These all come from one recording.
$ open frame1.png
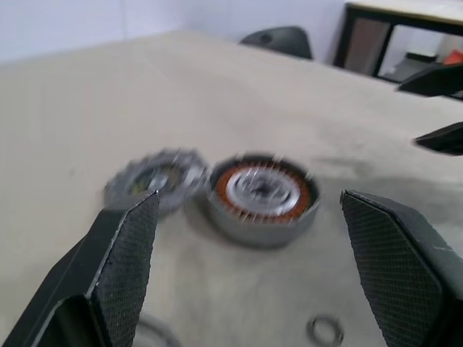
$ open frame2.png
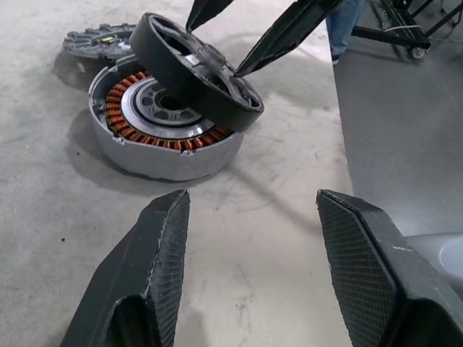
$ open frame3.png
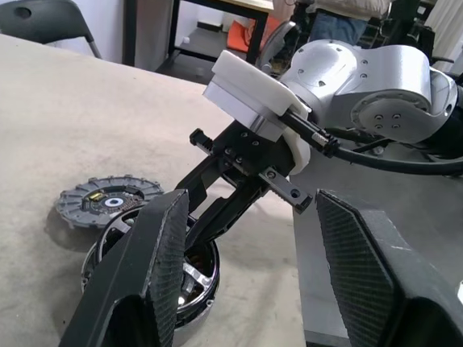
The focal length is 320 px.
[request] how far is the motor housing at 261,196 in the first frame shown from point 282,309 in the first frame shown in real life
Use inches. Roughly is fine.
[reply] 3
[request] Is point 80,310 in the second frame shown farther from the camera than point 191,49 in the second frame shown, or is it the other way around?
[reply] point 191,49 in the second frame shown
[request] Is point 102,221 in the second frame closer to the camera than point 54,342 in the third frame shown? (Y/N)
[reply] Y
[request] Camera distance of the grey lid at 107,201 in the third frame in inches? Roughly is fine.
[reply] 11
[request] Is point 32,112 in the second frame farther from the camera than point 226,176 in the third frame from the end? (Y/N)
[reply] N
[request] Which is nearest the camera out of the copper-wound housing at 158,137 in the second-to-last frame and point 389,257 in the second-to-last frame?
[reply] point 389,257 in the second-to-last frame
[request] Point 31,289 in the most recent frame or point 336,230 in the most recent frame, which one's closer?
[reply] point 336,230 in the most recent frame
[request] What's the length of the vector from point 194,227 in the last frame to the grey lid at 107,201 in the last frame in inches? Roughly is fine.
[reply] 4
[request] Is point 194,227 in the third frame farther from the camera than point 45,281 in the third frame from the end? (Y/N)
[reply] Y
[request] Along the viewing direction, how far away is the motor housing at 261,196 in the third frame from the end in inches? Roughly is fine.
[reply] 9
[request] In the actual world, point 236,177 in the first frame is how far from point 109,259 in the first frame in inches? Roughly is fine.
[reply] 8
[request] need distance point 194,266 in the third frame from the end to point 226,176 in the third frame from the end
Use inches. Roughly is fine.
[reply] 3
